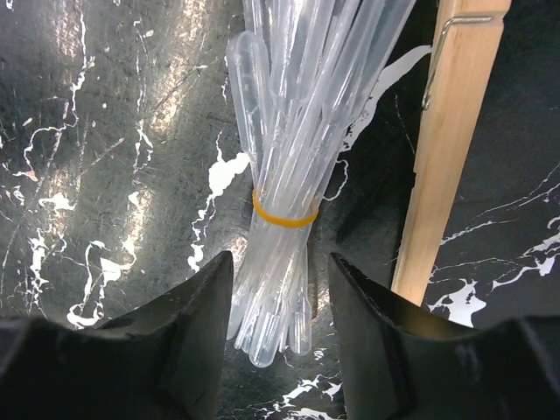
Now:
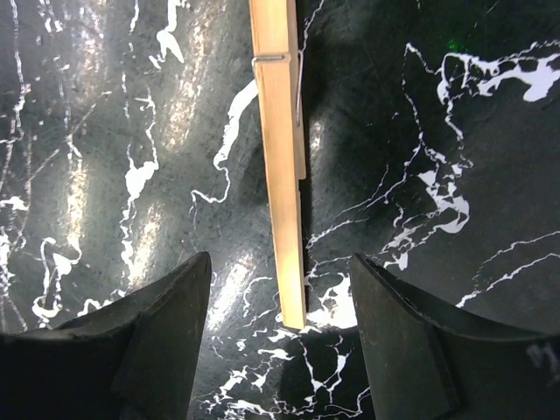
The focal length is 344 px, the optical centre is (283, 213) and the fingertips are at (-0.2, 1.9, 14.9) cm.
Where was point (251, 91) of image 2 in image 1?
[403, 66]
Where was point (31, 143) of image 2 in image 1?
[86, 131]
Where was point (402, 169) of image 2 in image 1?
out of view
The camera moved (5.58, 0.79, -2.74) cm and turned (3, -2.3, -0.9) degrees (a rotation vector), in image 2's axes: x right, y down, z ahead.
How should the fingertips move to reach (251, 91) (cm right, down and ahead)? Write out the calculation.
Same point in image 1: (403, 66)
Lens distortion: small
Without the rotation = (403, 66) rotated by (-3, 2.3, 0.9) degrees = (418, 87)
Disparity in x = 418 − 251 = 167 px
Pixels from centre = 418 − 283 = 135 px
Depth = (focal length × move right − pixels from centre × move ahead) / disparity = (344 × 5.58 − 135 × (-2.74)) / 167 = (1919.52 − (-369.9)) / 167 = 2289.42 / 167 = 13.7 cm
Right of the camera = (x − centre x) × depth / focal length = (251 − 283) × 13.7 / 344 = -1.3 cm
Down from the camera = (y − centre y) × depth / focal length = (91 − 213) × 13.7 / 344 = -4.9 cm
Offset = (right, down, depth) − fingertips = (-1.3, -4.9, 13.7) − (-0.2, 1.9, 14.9) = (-1.1, -6.8, -1.2) cm
Would closing now pinch that exact spot? no
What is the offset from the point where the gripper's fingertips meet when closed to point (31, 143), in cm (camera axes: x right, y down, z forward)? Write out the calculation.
Same point in image 1: (86, 131)
Lens distortion: small
Without the rotation = (86, 131) rotated by (-3, 2.3, 0.9) degrees = (107, 148)
Disparity in x = 107 − 31 = 76 px
Pixels from centre = 107 − 283 = -176 px
Depth = (focal length × move right − pixels from centre × move ahead) / disparity = (344 × 5.58 − (-176) × (-2.74)) / 76 = (1919.52 − 482.24) / 76 = 1437.28 / 76 = 18.9 cm
Right of the camera ≈ -14.1 cm
Down from the camera ≈ -3.9 cm
Offset = (right, down, depth) − fingertips = (-14.1, -3.9, 18.9) − (-0.2, 1.9, 14.9) = (-13.9, -5.8, 4.0) cm
Would closing now pinch that exact spot? no
